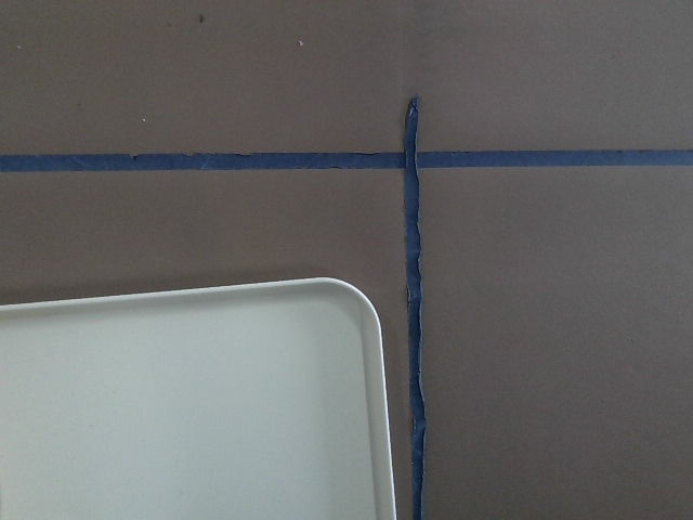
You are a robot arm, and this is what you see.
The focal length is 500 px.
Does the gap between the lens and pixel (426, 238) exceed 200 millimetres? Answer yes or no.
Yes.
What's the straight distance from pixel (554, 117) over to pixel (426, 238) in mm?
114
Give me the depth of pixel (369, 438). (Unit: mm)
308
Depth estimate for pixel (480, 283), please. (Unit: mm)
317
